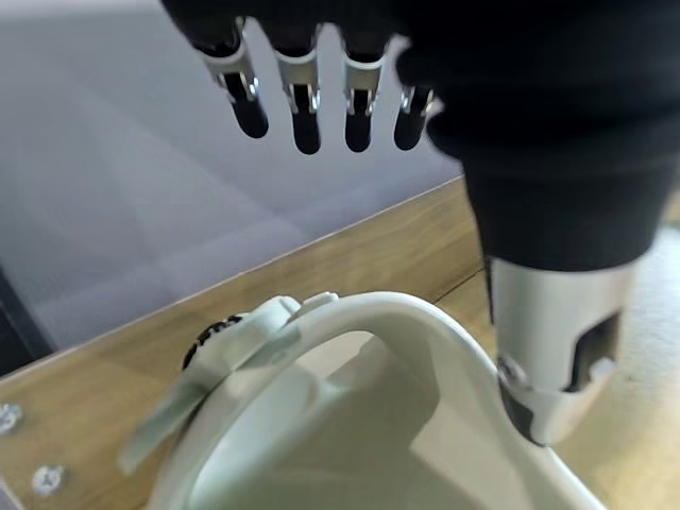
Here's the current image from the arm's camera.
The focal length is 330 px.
Pixel (118, 214) appears at a camera distance of 0.43 m.
Out of pixel (154, 252) and pixel (27, 415), closest to the camera is pixel (27, 415).
Between pixel (26, 208) and pixel (224, 213), the one that comes first in depth is pixel (26, 208).
Comparing how far pixel (612, 388) and pixel (97, 293) are from the camera, the nearer is pixel (612, 388).
